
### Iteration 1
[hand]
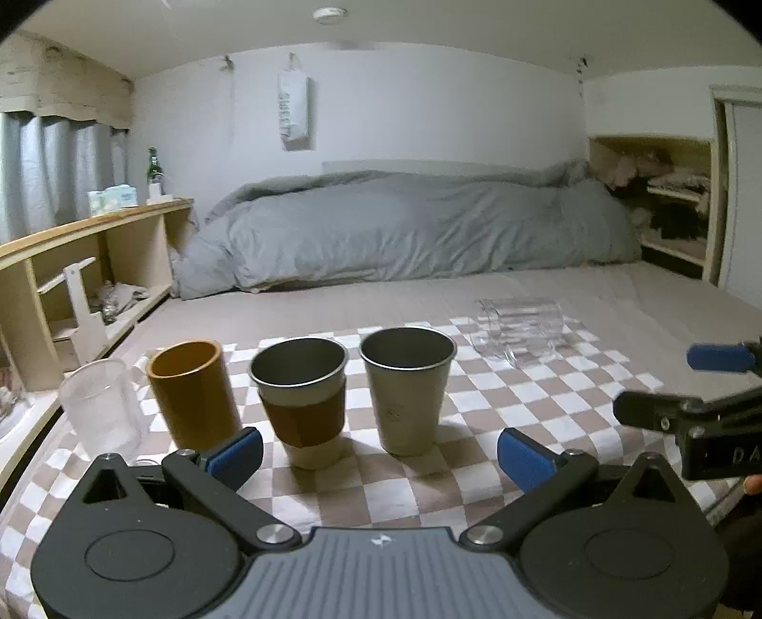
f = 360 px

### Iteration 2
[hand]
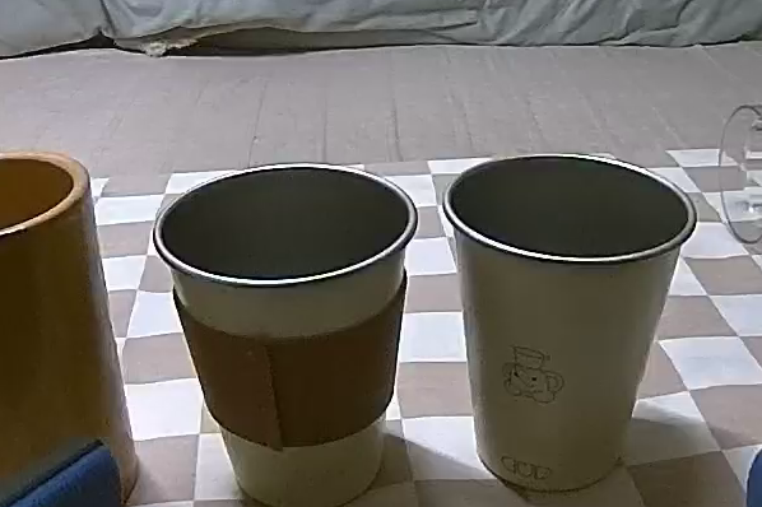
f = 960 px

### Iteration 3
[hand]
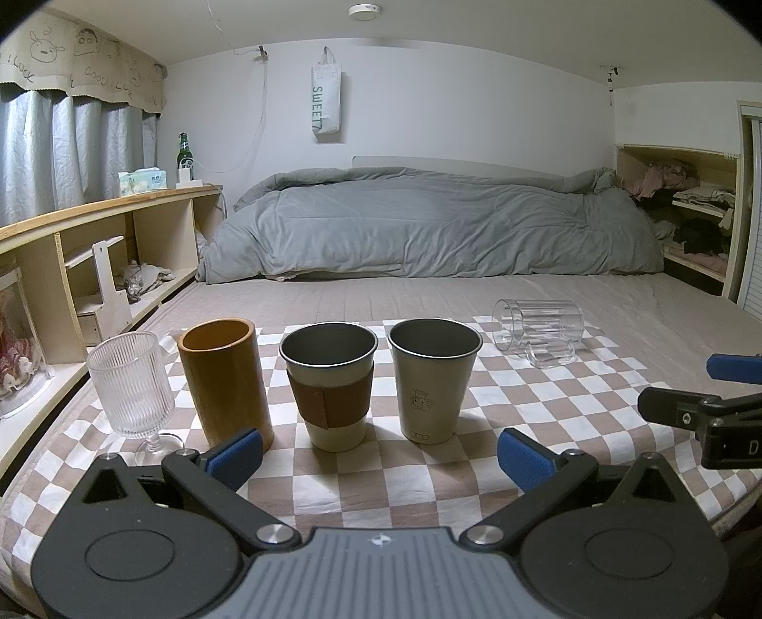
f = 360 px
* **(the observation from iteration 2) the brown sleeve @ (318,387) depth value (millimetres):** 295
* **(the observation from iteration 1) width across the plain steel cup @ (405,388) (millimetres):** 67
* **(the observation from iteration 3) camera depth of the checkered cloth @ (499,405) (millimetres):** 388
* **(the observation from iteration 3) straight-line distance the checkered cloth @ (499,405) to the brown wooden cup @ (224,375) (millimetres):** 292
